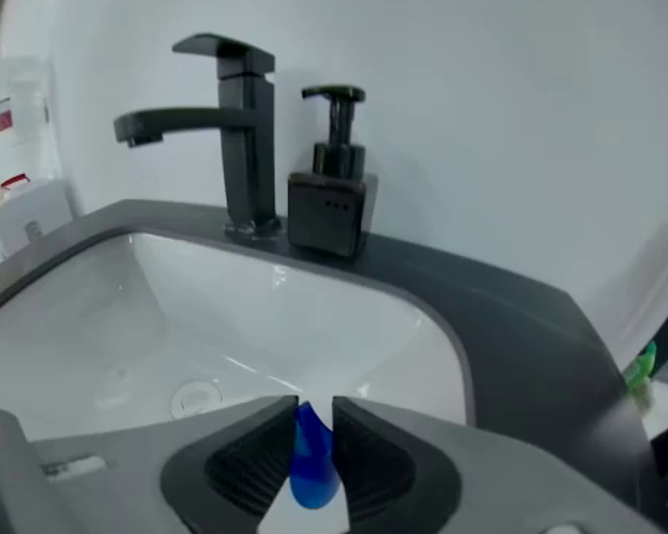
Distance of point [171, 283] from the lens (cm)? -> 24.6 cm.
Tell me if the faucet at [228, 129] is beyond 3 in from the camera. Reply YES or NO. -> YES.
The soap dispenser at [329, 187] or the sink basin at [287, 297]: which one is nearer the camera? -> The soap dispenser.
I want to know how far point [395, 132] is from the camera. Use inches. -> 8.3 in.
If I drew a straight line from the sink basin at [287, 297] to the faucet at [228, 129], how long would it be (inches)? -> 6.3 in.
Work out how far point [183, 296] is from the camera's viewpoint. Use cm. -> 24.7 cm.
